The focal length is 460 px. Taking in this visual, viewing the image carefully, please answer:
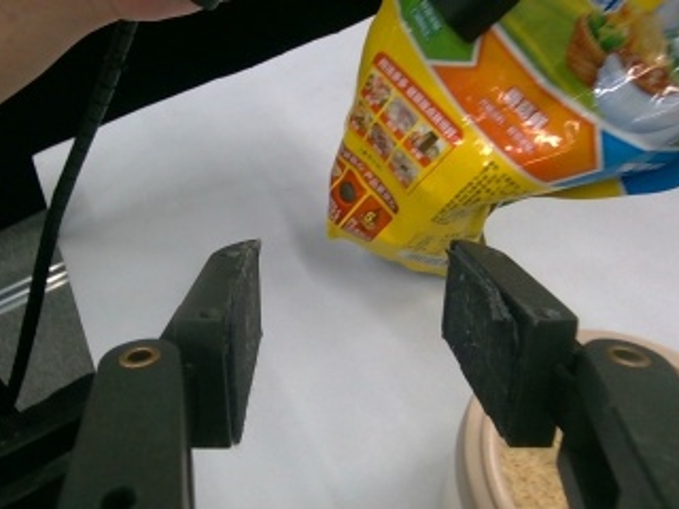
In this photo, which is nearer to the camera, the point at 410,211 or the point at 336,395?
the point at 410,211

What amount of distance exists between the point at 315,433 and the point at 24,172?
3.467 feet

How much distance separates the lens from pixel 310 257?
289 mm

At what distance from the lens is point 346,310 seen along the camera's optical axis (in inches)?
10.27

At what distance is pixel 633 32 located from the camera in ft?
0.478

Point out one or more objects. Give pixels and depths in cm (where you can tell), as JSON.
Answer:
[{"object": "jar", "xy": [503, 465]}, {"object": "pouch", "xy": [527, 117], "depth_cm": 16.4}]

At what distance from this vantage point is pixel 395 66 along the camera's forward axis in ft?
0.593

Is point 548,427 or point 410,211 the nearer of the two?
point 548,427

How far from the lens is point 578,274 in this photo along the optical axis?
0.853 ft

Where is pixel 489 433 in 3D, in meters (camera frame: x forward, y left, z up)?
(0.124, -0.039, -0.047)

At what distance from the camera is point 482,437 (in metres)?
0.125

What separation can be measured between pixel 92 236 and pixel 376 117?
23.3 centimetres

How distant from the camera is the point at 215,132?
0.381 meters

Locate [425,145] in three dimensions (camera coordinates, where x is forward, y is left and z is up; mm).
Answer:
(184, -34, 43)

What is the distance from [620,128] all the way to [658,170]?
28 millimetres

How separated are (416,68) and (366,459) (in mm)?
167

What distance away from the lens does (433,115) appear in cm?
17.8
